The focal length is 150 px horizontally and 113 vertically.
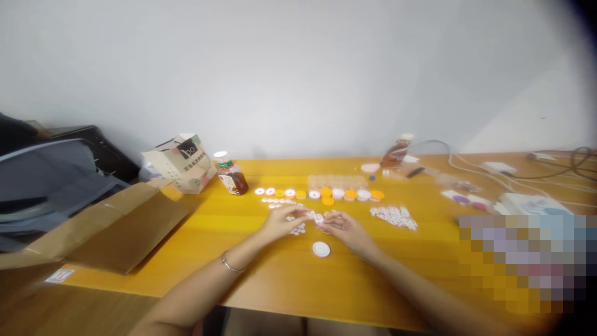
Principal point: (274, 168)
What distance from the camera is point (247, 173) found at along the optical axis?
63.2 cm

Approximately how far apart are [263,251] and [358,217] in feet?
0.87

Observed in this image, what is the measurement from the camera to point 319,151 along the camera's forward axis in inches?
45.81

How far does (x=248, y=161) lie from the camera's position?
711 mm

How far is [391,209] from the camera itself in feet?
1.29

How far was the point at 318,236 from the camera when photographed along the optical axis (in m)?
0.35

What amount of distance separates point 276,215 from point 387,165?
0.52 metres

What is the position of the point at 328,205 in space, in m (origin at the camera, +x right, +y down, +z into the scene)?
(0.158, 0.144, 0.428)

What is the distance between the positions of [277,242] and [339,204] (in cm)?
22.0

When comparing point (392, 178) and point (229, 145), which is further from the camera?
point (229, 145)

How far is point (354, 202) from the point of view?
0.42 m

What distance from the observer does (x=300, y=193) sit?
47.2cm

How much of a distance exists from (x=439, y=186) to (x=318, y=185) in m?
0.36

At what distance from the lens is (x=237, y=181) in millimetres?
463

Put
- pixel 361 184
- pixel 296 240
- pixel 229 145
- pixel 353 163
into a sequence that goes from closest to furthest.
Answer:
pixel 296 240
pixel 361 184
pixel 353 163
pixel 229 145

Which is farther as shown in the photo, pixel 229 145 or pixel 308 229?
pixel 229 145

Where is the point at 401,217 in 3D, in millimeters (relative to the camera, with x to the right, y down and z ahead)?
(322, 165, 371)

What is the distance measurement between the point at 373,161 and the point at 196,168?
0.69m

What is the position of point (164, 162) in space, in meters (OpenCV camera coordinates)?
(-0.320, -0.024, 0.430)

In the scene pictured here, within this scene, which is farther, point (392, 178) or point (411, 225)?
point (392, 178)

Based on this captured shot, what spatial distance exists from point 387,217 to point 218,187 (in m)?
0.54

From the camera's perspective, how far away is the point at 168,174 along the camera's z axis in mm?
467

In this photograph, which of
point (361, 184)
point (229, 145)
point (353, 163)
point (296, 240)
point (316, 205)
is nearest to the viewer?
point (296, 240)
